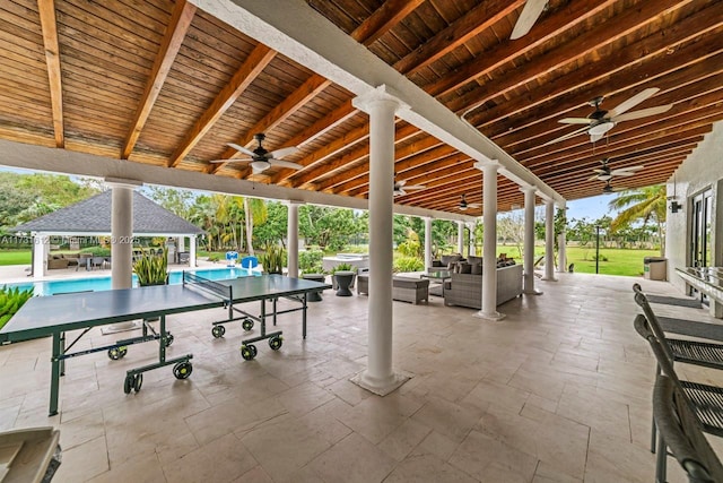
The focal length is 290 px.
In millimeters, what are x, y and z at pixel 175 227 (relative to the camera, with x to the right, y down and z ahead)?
(-8465, -618, 13367)

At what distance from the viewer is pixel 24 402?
2.75m

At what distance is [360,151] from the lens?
589cm

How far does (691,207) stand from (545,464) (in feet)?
31.6

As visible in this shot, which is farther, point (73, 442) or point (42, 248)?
point (42, 248)

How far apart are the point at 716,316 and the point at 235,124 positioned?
9.11 metres

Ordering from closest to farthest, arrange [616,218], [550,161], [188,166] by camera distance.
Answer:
1. [188,166]
2. [550,161]
3. [616,218]

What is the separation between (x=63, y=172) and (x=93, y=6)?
10.5ft

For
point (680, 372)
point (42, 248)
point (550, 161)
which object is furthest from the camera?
point (42, 248)

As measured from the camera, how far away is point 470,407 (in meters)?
2.67

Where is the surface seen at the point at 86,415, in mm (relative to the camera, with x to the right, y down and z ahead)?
(-2408, 1523, 2568)

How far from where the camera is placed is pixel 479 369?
3434 millimetres

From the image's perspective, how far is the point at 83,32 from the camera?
268 cm

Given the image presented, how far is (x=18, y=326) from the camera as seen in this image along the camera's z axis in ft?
7.22

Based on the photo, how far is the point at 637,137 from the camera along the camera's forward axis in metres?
5.84

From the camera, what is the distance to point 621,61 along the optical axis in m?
3.34

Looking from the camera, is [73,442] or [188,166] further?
[188,166]

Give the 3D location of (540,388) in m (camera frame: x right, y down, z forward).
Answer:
(1.83, 1.50, 3.00)

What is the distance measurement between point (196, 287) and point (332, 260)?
991 centimetres

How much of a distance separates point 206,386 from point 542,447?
3.11 m

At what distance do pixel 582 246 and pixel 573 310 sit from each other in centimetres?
1217

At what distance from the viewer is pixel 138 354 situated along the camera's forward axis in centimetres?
387

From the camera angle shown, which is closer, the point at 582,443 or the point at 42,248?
the point at 582,443
